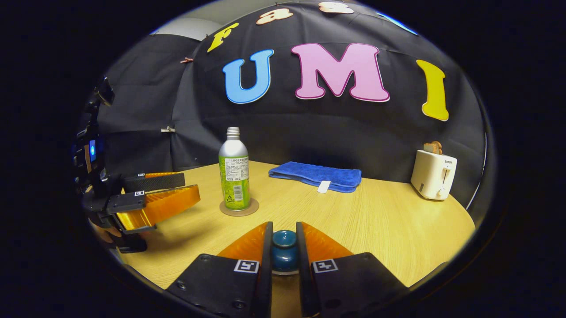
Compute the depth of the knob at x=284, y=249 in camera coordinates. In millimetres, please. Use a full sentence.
Judging by eye, the knob at x=284, y=249 is 98 mm from the camera.

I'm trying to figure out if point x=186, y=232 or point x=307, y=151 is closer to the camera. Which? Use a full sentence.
In the comparison between point x=186, y=232 and point x=307, y=151, the closer to the camera is point x=186, y=232.

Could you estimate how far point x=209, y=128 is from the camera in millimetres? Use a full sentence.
The camera is separated from point x=209, y=128 by 844 mm.

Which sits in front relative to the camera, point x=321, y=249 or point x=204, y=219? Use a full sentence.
Between point x=321, y=249 and point x=204, y=219, the one closer to the camera is point x=321, y=249.

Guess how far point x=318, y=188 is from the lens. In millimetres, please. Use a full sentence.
The z-distance from the camera to point x=318, y=188 is 492 mm.

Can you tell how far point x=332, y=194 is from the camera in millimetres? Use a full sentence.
The camera is separated from point x=332, y=194 by 428 mm.

